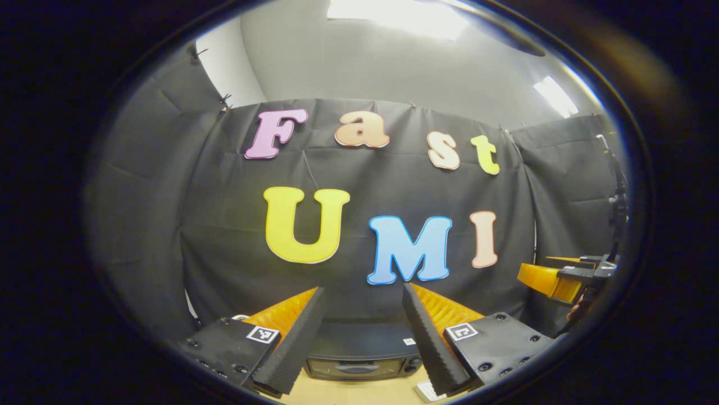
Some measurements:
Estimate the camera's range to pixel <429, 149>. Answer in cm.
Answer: 81.8
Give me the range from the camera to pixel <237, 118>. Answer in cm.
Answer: 77.8
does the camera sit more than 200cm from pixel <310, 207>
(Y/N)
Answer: N
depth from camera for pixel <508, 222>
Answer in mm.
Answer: 732
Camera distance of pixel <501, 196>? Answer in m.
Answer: 0.775
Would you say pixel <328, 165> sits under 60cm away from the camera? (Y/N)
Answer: N
